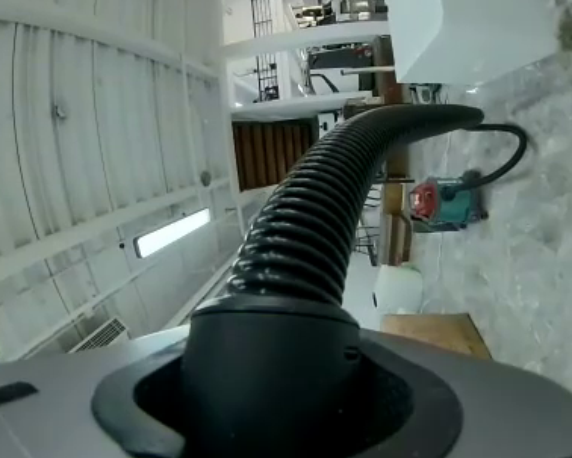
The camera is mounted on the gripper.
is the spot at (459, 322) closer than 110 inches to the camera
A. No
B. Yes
B.
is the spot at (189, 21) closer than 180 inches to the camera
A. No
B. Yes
B.
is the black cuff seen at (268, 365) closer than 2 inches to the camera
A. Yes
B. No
B.
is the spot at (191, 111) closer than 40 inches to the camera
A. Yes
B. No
B.
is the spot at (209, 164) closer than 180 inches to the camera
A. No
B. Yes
B.
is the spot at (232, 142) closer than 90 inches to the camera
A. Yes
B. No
B.
